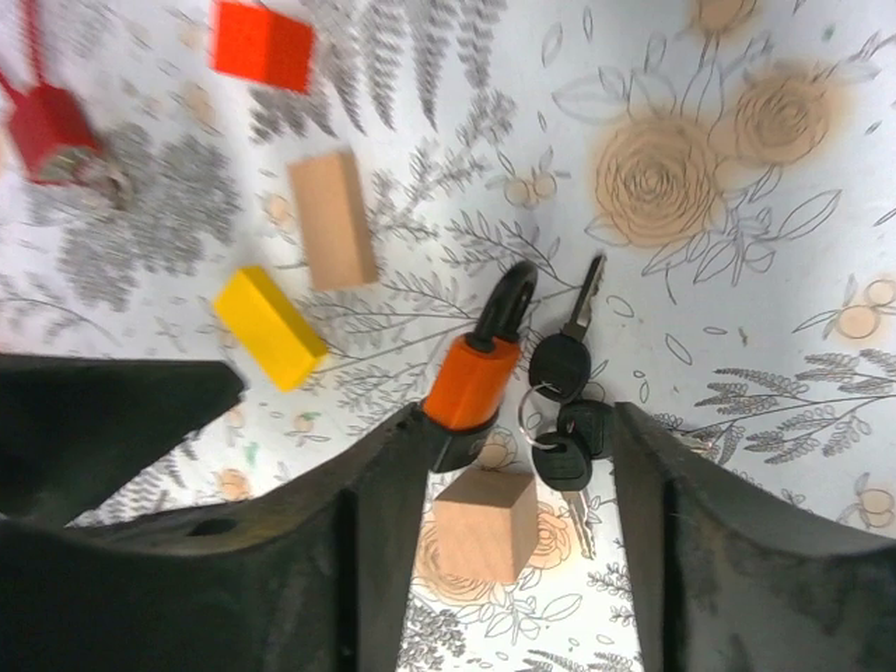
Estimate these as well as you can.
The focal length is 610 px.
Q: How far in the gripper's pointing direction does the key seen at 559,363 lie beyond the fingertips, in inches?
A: 2.0 in
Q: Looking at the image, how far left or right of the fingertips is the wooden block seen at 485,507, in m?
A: left 0.012 m
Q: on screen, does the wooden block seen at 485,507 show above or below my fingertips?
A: below
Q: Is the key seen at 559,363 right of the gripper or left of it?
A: right
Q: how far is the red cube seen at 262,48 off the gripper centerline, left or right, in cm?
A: left 9.0 cm
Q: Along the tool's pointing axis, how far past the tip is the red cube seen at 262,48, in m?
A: 0.132 m
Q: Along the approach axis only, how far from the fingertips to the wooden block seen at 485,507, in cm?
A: 0.9 cm
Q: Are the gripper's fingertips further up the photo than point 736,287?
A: no
